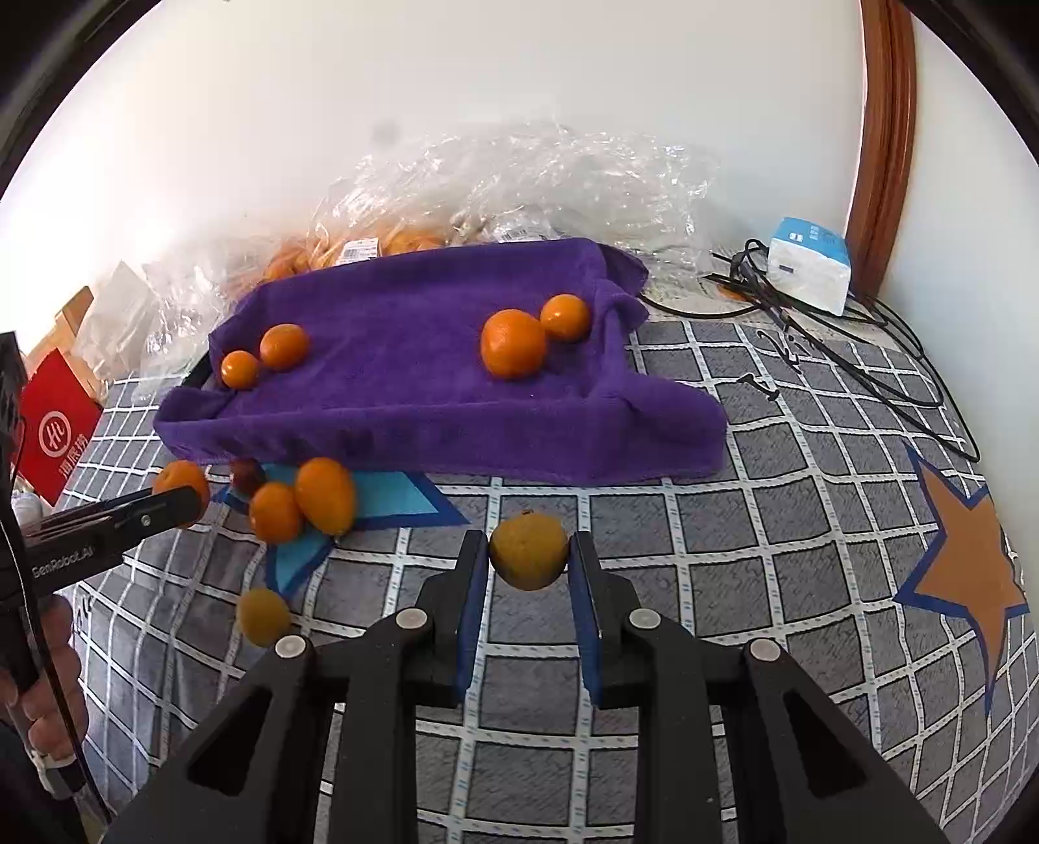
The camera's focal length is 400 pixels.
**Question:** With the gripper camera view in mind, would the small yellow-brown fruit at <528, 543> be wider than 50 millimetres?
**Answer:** No.

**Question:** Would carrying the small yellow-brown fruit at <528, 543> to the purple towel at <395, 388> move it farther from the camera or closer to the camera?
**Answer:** farther

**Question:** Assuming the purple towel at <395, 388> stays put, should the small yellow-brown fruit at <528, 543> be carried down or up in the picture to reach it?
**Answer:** up

